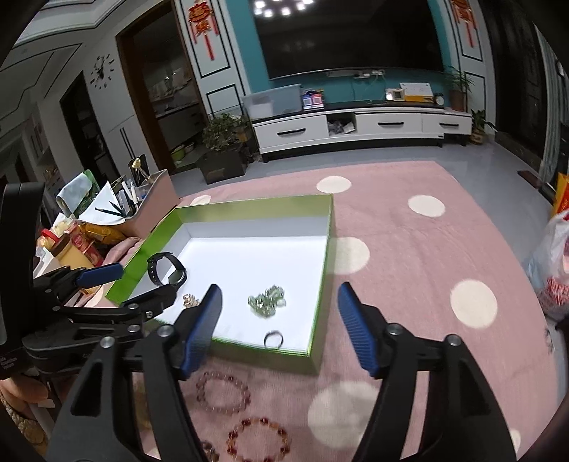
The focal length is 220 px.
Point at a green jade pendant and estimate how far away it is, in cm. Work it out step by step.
Pixel: (265, 304)
Edges: (252, 309), (283, 296)
Apparent size = √((283 − 252)² + (309 − 296)²) = 34 px
Physical size ≈ 4.0 cm
Depth = focal length × physical size / apparent size = 220 × 4.0 / 34 = 25.9 cm
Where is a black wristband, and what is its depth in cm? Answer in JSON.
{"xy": [178, 276], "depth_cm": 31.6}
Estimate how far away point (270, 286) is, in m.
0.274
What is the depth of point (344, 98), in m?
1.681
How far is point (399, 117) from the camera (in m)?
1.427
